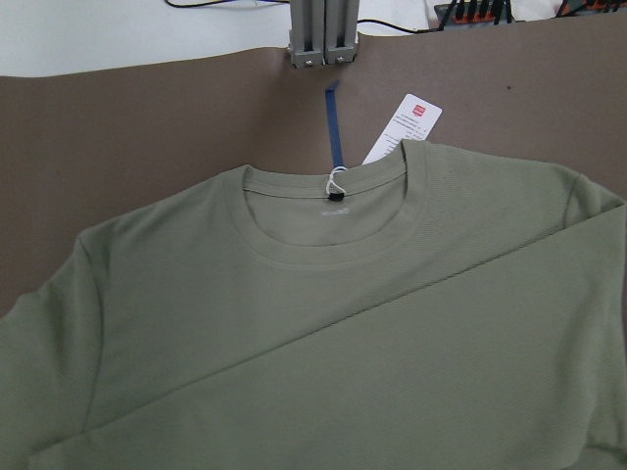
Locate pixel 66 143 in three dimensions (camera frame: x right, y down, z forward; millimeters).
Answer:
(-252, -91, 458)

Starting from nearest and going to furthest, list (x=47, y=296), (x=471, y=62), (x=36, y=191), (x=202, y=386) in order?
(x=202, y=386) → (x=47, y=296) → (x=36, y=191) → (x=471, y=62)

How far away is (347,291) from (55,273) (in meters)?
0.271

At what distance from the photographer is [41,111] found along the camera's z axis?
0.469 meters

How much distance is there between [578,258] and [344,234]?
0.212 m

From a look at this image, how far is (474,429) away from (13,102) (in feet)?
1.795

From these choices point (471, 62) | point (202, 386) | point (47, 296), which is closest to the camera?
point (202, 386)

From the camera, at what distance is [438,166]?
44.0 cm

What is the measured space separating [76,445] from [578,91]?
1.891 ft

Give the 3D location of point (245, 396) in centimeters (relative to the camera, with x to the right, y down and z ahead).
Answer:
(-5.9, 13.8, 38.3)

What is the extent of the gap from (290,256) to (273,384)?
0.114 m

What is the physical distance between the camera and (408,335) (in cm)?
39.5

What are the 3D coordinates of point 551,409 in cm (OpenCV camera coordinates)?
(19.5, 14.6, 37.4)

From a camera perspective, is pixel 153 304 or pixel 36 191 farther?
pixel 36 191

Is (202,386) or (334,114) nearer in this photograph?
(202,386)

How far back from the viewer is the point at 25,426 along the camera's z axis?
1.256 feet

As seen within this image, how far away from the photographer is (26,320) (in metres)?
0.408

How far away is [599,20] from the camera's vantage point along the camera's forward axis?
48.8 cm

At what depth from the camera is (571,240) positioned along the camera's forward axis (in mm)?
413

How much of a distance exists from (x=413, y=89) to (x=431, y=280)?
0.200 m

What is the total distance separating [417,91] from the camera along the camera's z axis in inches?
18.43

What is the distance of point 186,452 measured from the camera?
1.212ft

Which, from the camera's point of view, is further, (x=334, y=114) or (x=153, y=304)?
(x=334, y=114)
